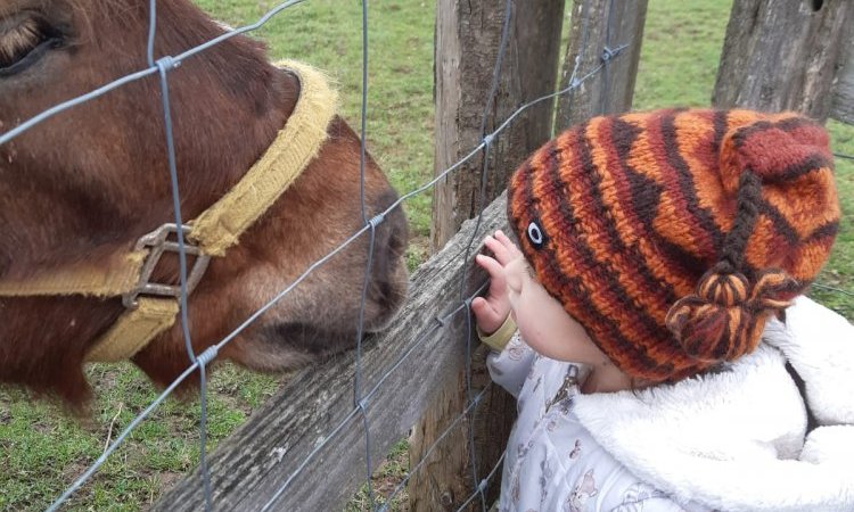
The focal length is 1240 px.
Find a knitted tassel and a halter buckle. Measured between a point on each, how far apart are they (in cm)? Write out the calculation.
Knitted tassel: at (729, 313), depth: about 75.6 cm
Halter buckle: at (154, 257), depth: about 85.0 cm
Offset in the image plane: about 37.3 cm
Depth offset = 85.0 - 75.6 = 9.4 cm
Total distance = sqrt(offset in the image plane^2 + depth offset^2) = sqrt(37.3^2 + 9.4^2) = 38.5 cm
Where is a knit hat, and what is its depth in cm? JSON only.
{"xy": [676, 230], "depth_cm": 79.8}
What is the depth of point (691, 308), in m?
0.77
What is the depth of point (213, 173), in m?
0.86
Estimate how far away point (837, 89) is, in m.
1.20
